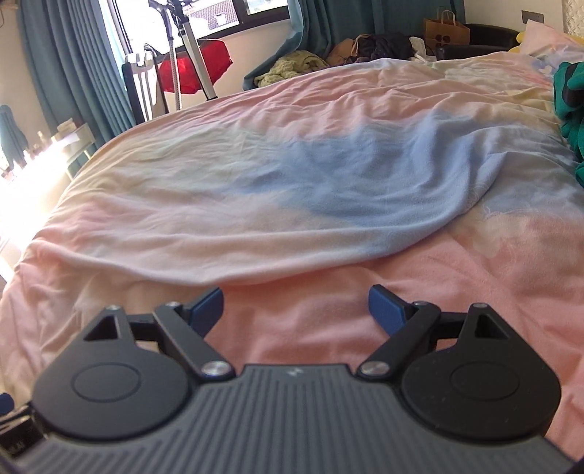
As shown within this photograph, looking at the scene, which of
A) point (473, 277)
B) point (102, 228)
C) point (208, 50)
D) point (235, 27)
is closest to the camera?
point (473, 277)

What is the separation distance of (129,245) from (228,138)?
0.805ft

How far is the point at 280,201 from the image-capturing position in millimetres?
268

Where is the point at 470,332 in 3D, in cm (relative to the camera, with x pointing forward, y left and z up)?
(6.4, -5.2, -3.3)

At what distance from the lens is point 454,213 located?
0.186m

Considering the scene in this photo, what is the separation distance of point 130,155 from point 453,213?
1.770 ft

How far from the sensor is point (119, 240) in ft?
0.907

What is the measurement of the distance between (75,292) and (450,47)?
141.4 cm

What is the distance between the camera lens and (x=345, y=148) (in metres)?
0.320

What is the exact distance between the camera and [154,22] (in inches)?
51.61

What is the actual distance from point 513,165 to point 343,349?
0.243 metres

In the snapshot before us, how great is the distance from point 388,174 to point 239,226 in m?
0.156

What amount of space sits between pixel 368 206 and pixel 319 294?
0.098 meters

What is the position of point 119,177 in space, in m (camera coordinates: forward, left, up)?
(0.409, 0.316, 0.081)

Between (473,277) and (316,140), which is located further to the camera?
(316,140)

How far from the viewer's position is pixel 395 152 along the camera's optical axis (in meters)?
0.287

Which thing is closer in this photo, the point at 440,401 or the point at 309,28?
the point at 440,401

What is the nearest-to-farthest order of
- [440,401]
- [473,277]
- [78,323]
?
[440,401], [473,277], [78,323]

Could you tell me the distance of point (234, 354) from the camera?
0.152 meters

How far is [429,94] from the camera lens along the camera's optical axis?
0.398 meters

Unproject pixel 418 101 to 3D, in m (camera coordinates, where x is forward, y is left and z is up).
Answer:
(0.373, -0.197, 0.195)

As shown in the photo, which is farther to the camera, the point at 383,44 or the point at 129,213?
the point at 383,44

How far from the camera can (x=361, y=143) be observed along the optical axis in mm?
321
